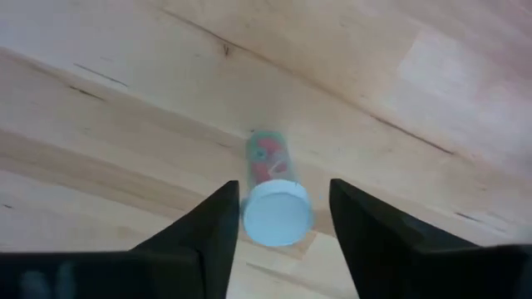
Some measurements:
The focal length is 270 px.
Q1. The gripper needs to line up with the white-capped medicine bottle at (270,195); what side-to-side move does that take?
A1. Left: 0.008 m.

